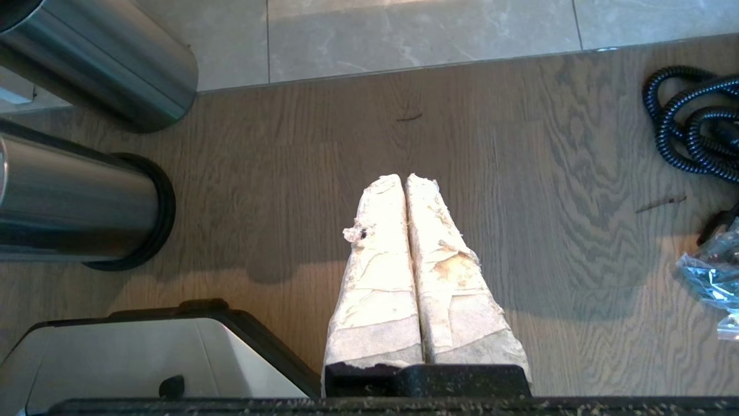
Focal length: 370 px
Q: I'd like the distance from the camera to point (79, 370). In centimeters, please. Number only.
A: 43.3
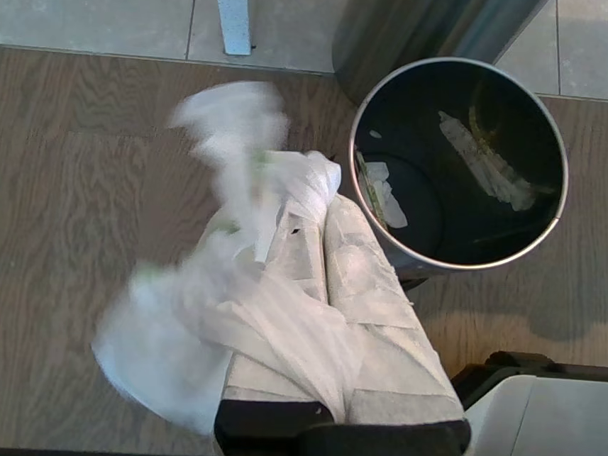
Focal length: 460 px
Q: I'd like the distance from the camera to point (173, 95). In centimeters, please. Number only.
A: 72.2
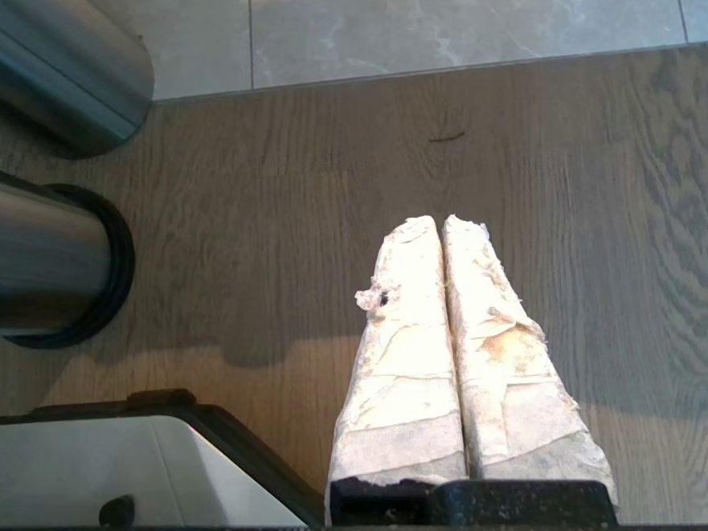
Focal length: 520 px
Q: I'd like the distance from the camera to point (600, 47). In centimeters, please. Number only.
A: 68.5
